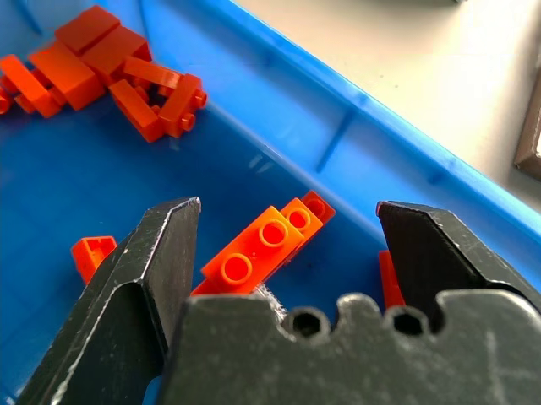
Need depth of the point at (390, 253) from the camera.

~10.5 cm.

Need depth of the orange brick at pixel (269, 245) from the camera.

~12.0 cm.

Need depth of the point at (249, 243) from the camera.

~12.2 cm.

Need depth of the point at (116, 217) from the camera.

~15.6 cm.

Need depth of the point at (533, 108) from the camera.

~20.5 cm.

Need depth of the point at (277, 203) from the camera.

~16.8 cm.

